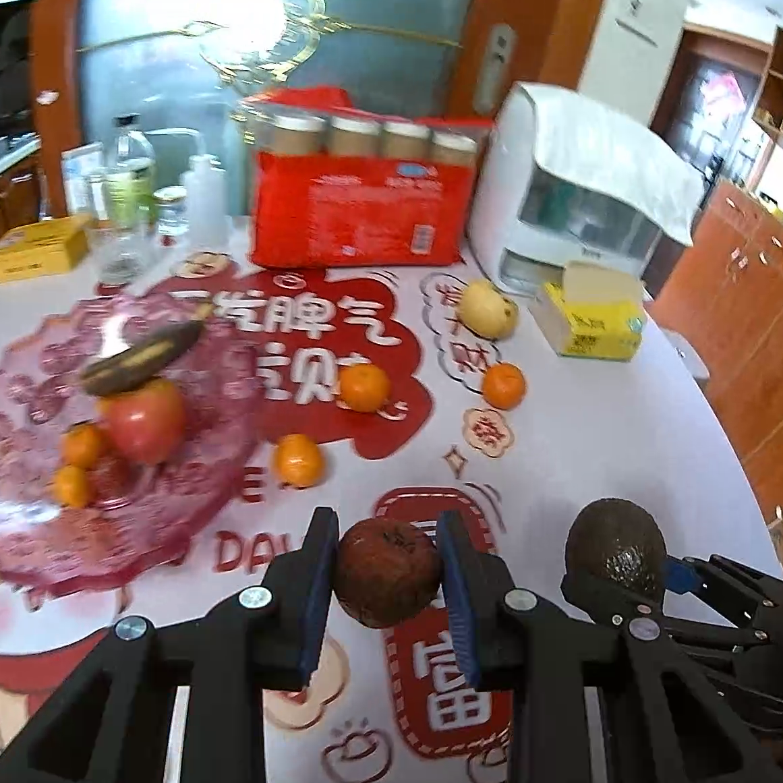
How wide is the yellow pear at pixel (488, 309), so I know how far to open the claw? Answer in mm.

About 73 mm.

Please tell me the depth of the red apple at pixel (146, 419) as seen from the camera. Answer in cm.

About 25.9 cm.

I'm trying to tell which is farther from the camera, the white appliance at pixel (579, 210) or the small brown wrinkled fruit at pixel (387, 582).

The white appliance.

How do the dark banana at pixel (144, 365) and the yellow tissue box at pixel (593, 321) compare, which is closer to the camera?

The dark banana.

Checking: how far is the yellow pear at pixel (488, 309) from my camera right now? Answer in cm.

About 43.2 cm.

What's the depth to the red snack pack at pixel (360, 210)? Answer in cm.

About 45.4 cm.

